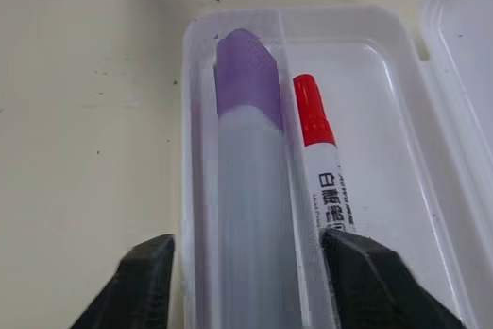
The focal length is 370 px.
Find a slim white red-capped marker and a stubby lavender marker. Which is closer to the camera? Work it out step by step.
Slim white red-capped marker: pixel (323, 159), depth ≈ 12.6 cm
Stubby lavender marker: pixel (251, 252), depth ≈ 10.2 cm
Compare the depths: 10.2 < 12.6
Closer to the camera: stubby lavender marker
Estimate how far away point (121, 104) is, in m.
0.15
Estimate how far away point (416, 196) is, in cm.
13.2
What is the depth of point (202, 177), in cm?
13.4
